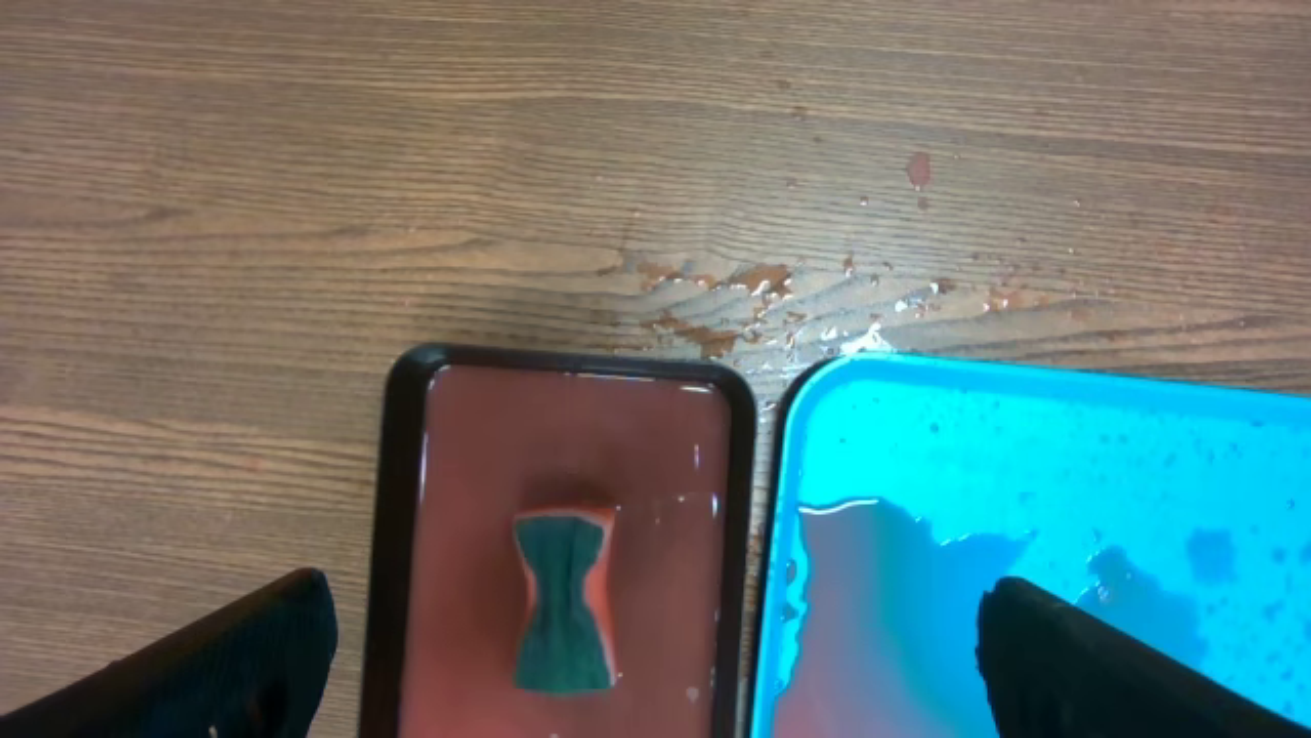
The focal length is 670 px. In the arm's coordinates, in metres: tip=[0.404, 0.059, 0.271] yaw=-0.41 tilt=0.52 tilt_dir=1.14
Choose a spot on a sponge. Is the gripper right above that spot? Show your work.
Sponge: at (564, 601)
Spot straight below the gripper: (650, 464)
Offset right in the picture ~ -0.043 m
Offset up in the picture ~ -0.068 m
Picture right, in the arm's axes = (cos(yaw), sin(yaw)) = (cos(-0.41), sin(-0.41)) = (0.917, -0.399)
Picture up, in the arm's axes = (-sin(yaw), cos(yaw)) = (0.399, 0.917)
Move = offset right * picture right + offset up * picture up = -0.043 * (0.917, -0.399) + (-0.068) * (0.399, 0.917) = (-0.067, -0.045) m
Goal = tip + move = (0.404, 0.059) + (-0.067, -0.045) = (0.337, 0.014) m
Distance to move = sqrt((-0.067)**2 + (-0.045)**2) = 0.081 m
Lined up (within 0.02 m)? 0.081 >= 0.02, so no
